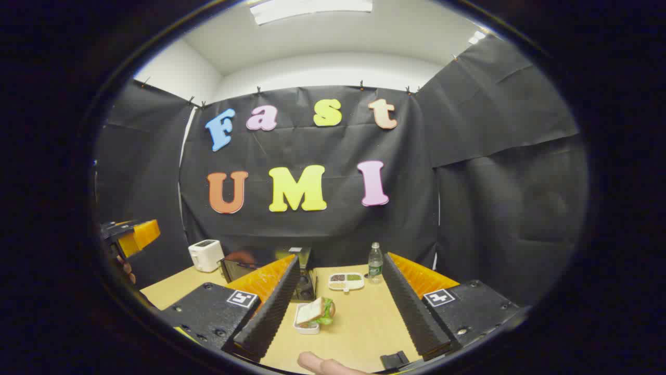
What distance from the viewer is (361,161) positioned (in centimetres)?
102.4

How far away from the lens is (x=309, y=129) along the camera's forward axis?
3.365ft

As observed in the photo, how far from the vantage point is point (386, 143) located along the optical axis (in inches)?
40.07

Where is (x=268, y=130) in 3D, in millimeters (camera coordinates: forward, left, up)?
(1003, 444, 457)

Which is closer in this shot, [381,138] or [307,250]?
[307,250]

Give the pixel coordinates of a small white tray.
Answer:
(307, 330)

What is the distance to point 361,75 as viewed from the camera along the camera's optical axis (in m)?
1.10

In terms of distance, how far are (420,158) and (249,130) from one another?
3.882ft

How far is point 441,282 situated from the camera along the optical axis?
0.08 m

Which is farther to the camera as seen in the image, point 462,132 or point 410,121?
point 410,121

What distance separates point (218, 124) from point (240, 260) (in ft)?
3.52

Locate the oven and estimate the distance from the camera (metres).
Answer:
[244, 266], 0.494 metres

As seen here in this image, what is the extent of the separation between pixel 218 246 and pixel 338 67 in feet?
5.99

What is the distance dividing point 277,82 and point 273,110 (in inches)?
16.74

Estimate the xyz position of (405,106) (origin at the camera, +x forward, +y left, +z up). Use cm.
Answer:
(101.5, -52.1, 70.6)

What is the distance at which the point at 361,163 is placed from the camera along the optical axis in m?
1.01

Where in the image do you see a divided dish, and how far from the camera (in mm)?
(346, 281), 639 mm

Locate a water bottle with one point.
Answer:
[375, 262]

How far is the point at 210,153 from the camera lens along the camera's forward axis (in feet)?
3.02

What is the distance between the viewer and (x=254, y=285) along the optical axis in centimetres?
8.4
